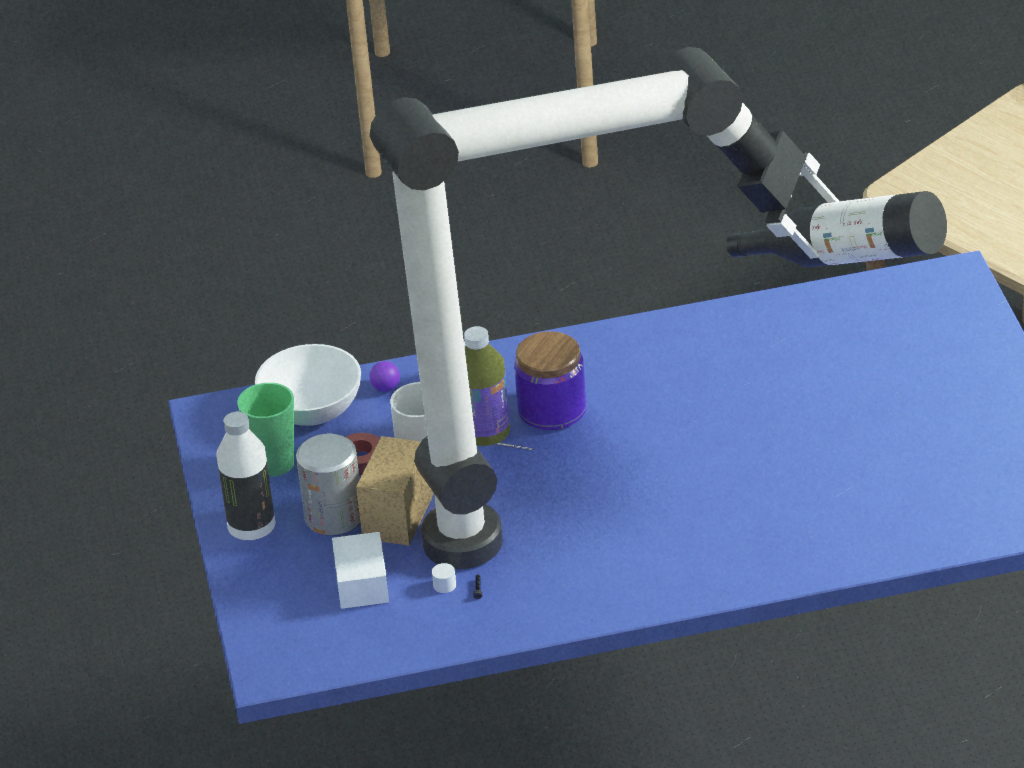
The spot at pixel 414,234 is how far from the camera? Roughly is fine. Answer: 13 feet.
Is the separation between the box at 360,570 and the camera under 6.5 feet? Write 1 for yes and 0 for no. Answer: 0
which is nearer, the bottle at 855,231 or the spot at pixel 171,198 Answer: The bottle at 855,231.
Quick one: depth of the bowl at 314,380? Roughly is fine. Answer: 15 feet.
Compute the depth of the spot at pixel 782,407 in camera coordinates. Roughly is fine. Answer: 15 feet.
Say which is more distant from the camera: the spot at pixel 1008,561 or the spot at pixel 377,105. Answer: The spot at pixel 377,105.
For this photo, is the spot at pixel 374,588 or the spot at pixel 342,326 closer to the camera? Answer: The spot at pixel 374,588.
